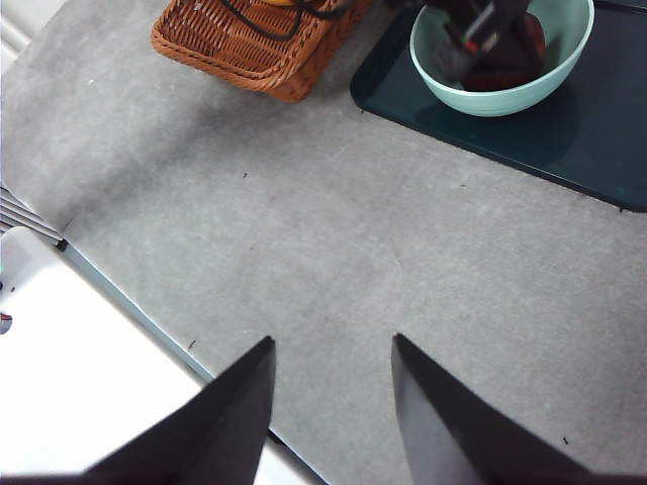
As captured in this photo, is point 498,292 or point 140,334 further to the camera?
point 140,334

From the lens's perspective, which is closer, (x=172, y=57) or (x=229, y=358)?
(x=229, y=358)

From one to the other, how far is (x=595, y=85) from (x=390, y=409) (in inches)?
10.86

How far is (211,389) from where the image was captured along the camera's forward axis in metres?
0.092

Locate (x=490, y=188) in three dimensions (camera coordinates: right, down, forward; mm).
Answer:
(117, -39, 336)

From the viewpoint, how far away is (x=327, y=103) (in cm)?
42.4

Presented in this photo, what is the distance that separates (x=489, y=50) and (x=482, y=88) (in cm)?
3.4

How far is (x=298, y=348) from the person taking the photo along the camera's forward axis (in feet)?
1.118

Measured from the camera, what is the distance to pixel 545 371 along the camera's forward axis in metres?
0.279

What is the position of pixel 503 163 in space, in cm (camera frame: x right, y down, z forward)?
(12.7, -5.8, 33.8)

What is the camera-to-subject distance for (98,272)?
0.448 meters

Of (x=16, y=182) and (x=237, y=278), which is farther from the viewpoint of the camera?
(x=16, y=182)

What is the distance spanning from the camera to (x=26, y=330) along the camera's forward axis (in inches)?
17.53

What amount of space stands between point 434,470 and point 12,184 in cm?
62.4

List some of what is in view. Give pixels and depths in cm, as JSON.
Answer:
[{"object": "basket", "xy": [243, 45], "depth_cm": 48.3}, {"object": "bowl", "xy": [500, 96], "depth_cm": 29.7}]

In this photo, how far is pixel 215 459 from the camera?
78 millimetres

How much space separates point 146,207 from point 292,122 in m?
0.169

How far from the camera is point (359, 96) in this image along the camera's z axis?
16.05 inches
